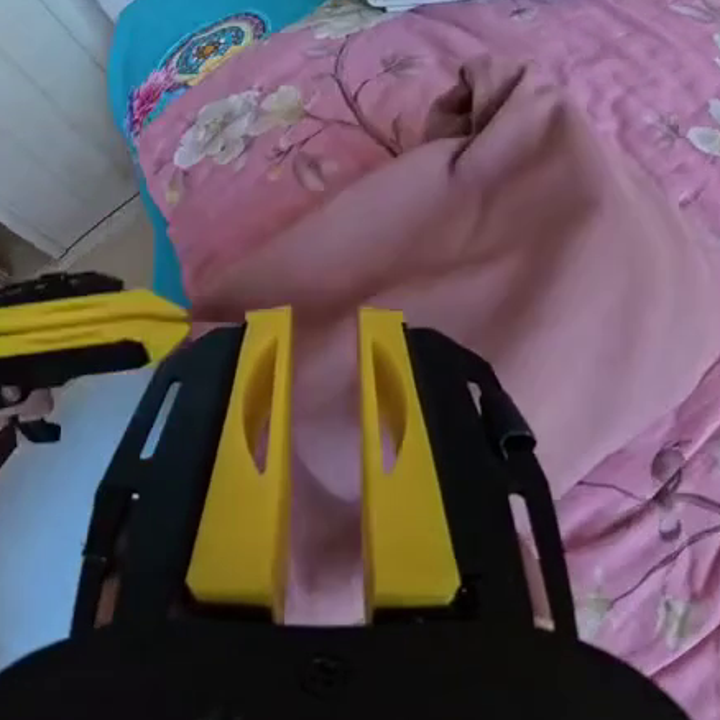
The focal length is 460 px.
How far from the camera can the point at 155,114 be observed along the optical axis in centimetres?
52.0

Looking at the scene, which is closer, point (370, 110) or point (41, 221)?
point (370, 110)

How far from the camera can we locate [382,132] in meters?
0.371

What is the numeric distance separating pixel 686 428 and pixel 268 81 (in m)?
0.487

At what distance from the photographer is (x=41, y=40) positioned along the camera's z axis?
28.62 inches

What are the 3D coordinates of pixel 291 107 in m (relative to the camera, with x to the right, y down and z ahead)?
(-0.064, -0.247, 0.409)

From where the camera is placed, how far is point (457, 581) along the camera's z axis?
6.4 centimetres

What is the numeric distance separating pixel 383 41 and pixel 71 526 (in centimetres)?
54.3

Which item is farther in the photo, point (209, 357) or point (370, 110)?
point (370, 110)

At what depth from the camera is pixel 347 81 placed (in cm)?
40.2

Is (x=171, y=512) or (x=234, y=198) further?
(x=234, y=198)

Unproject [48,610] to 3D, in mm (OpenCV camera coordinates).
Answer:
(-234, 202, 281)

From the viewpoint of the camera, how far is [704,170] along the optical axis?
28.3 centimetres

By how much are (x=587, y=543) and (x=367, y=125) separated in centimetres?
36.2

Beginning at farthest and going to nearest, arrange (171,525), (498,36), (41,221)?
(41,221), (498,36), (171,525)

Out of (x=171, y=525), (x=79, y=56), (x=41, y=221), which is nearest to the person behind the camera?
(x=171, y=525)

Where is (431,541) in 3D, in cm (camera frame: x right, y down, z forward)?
(1.1, 2.8, 6.9)

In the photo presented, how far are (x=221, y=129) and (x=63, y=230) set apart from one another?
1.068m

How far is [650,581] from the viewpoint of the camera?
0.222 m

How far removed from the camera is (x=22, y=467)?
0.314 m

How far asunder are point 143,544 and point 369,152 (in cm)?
37.2

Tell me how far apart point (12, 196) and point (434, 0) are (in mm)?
1199

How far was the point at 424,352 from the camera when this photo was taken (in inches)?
4.02
